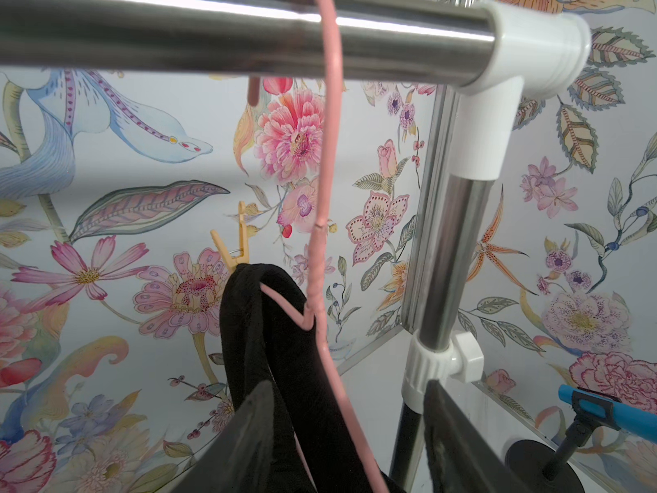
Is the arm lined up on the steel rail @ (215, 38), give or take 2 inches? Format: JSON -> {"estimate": false}
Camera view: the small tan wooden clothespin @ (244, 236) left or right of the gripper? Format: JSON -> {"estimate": "left"}
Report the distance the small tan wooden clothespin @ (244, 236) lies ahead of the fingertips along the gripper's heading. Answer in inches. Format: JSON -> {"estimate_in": 11.8}
